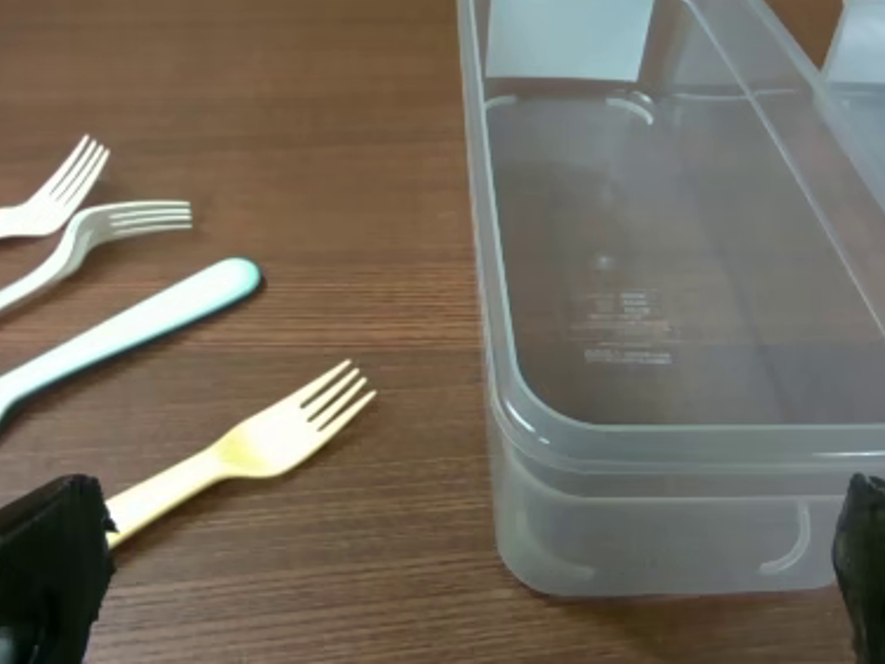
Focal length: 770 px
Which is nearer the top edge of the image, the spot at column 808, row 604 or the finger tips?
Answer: the finger tips
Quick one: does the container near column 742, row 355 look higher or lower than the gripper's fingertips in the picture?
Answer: higher
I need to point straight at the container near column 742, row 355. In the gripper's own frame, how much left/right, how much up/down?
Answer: 108 mm to the right, then 105 mm down
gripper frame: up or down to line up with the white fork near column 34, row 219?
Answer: down
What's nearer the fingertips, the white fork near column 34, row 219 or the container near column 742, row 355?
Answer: the container
